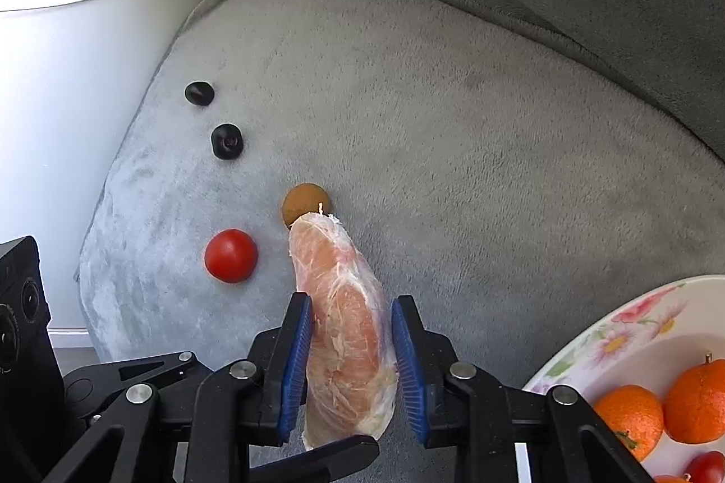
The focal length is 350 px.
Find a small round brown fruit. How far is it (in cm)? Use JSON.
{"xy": [306, 196], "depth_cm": 17.3}
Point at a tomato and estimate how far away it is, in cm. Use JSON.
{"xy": [232, 254], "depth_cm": 19.1}
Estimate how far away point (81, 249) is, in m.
0.347
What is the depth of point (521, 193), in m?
0.139
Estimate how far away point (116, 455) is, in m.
0.049
